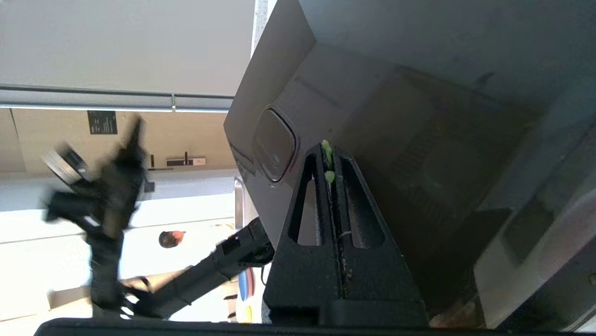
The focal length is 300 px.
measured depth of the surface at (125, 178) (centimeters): 44.7
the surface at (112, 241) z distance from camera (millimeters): 465
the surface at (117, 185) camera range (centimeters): 44.6
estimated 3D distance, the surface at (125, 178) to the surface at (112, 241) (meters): 0.104
